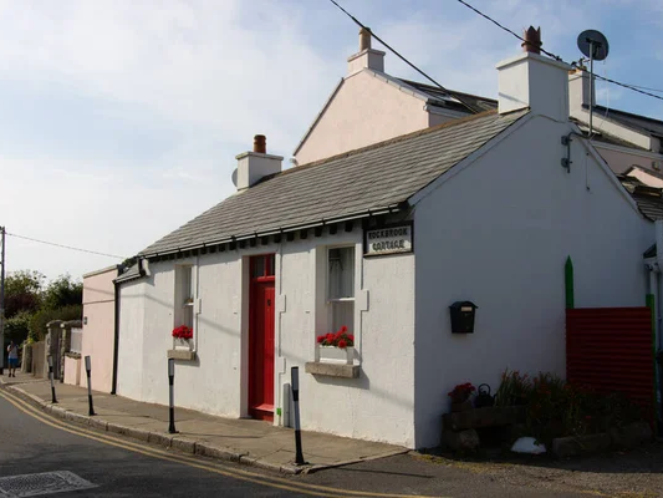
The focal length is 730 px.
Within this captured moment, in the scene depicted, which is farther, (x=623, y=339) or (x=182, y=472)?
(x=623, y=339)

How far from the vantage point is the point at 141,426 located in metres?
12.3

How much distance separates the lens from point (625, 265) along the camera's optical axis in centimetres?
1244

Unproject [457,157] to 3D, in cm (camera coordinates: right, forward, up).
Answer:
(180, 1043, 131)

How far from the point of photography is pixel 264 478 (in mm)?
8370

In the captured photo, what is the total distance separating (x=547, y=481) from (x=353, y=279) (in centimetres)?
433

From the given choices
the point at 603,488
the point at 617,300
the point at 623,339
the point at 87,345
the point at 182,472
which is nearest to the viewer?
the point at 603,488

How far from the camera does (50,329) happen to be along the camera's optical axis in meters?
26.6

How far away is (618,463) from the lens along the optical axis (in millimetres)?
8663

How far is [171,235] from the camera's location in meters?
16.8

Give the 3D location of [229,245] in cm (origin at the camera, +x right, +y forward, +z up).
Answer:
(-190, 1371, 6)

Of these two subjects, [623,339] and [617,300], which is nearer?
[623,339]

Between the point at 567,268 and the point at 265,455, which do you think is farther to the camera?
the point at 567,268

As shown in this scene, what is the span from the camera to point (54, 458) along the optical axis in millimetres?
9776

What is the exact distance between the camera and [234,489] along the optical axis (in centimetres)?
779

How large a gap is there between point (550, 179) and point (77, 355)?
54.7ft

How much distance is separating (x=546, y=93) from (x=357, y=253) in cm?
397

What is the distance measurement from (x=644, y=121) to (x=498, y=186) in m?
18.2

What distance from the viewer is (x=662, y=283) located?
1255 centimetres

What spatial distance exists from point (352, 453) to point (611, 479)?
313 cm

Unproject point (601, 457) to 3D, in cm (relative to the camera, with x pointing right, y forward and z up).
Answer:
(335, 901, -259)

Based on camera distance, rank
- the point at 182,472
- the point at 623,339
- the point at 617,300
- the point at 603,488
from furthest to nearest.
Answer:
the point at 617,300 > the point at 623,339 > the point at 182,472 > the point at 603,488

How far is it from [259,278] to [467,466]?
18.8 ft
